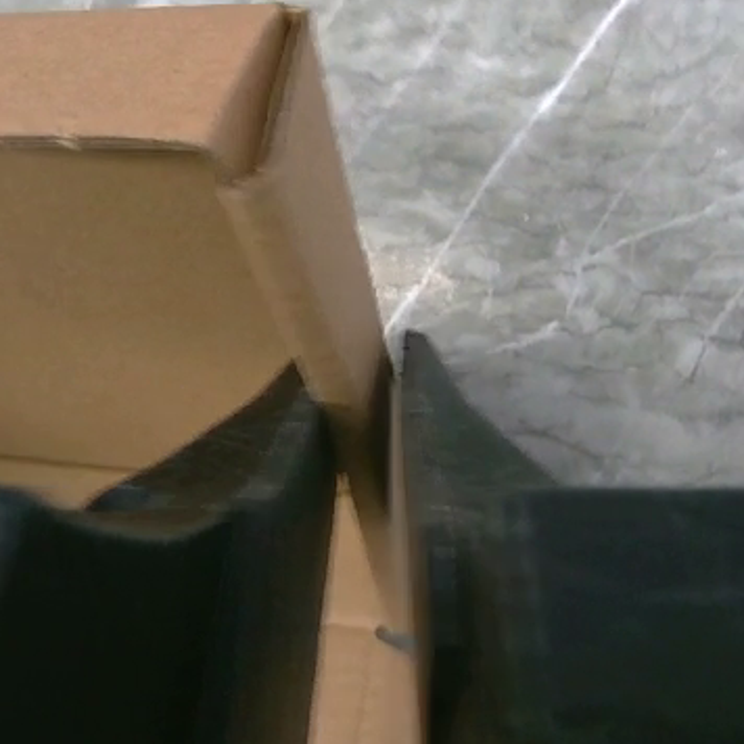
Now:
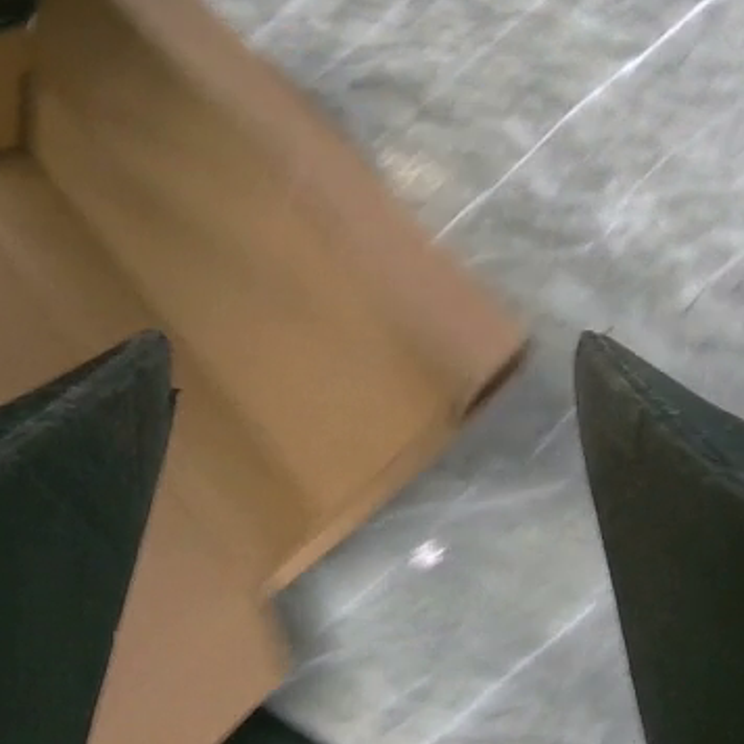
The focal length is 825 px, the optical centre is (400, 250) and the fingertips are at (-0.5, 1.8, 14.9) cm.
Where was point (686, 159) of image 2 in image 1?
[642, 195]
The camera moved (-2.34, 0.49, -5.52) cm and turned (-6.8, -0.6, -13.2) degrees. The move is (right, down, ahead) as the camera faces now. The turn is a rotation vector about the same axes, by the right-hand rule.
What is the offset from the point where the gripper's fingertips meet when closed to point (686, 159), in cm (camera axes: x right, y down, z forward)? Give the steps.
In image 1: (642, 195)
Lens distortion: small, but there's too little parallax to triangulate reliably
Depth: about 28.4 cm
Right of the camera = (x - centre x) * depth / focal length = (686 - 400) * 28.4 / 825 = 9.8 cm
Down from the camera = (y - centre y) * depth / focal length = (159 - 250) * 28.4 / 825 = -3.1 cm
From the fingertips = (right, down, depth) - fingertips = (9.8, -3.1, 28.4) - (-0.5, 1.8, 14.9) = (10.3, -4.9, 13.5) cm
If I closed now, would that point be between the fingertips? no
